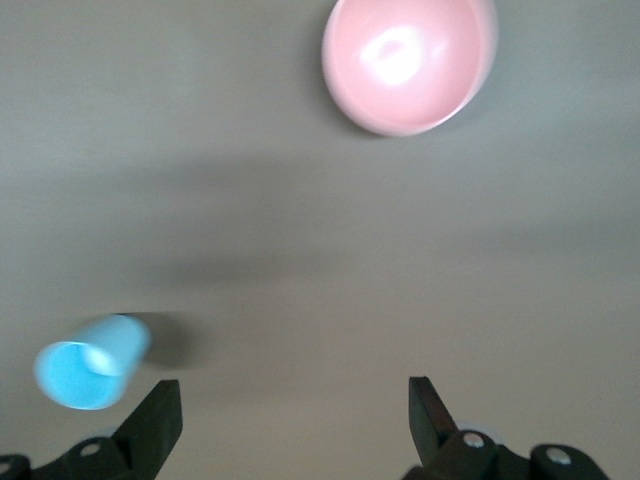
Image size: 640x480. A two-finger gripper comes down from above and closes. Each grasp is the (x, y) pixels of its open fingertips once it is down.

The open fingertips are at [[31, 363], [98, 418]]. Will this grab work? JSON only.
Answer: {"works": false, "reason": "misses"}

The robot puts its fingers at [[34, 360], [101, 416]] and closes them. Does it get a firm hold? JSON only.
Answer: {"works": false, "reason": "slips"}

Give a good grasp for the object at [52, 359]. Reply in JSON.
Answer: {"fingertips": [[65, 329], [133, 386]]}

